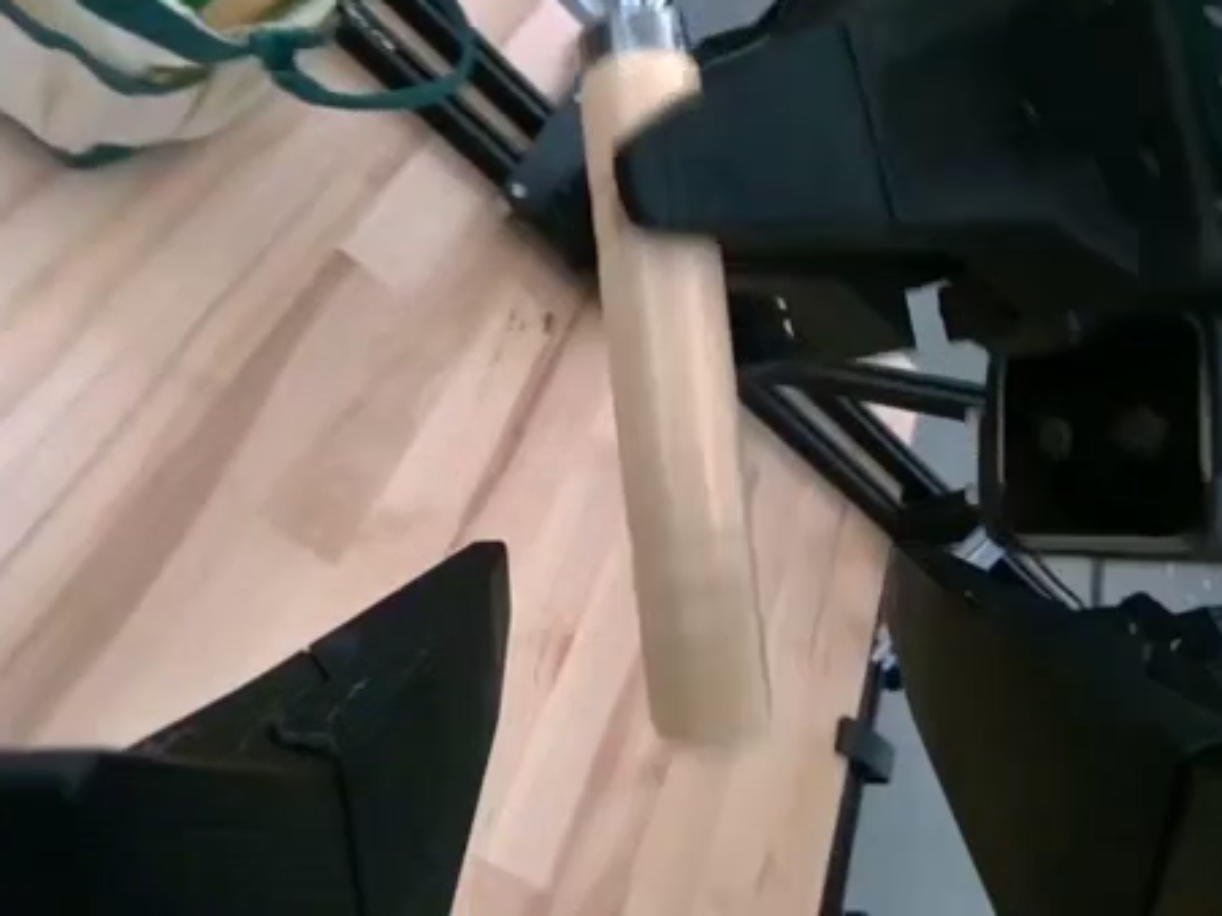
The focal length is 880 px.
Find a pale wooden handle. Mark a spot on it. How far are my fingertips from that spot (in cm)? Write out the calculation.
Where the fingertips would meet: at (706, 589), depth ≈ 11.0 cm
Pale wooden handle: at (662, 280), depth ≈ 11.8 cm
Forward = object depth − fingertip depth = 11.8 − 11.0 = 0.8 cm
Right of the fingertips ≈ -0.5 cm
Down from the fingertips ≈ -4.0 cm
Straight-line distance = √(forward² + right² + down²) = √(0.8² + (-0.5)² + (-4.0)²) = 4.1 cm
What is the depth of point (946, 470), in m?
0.751
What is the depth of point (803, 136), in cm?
11.7
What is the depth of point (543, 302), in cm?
56.8
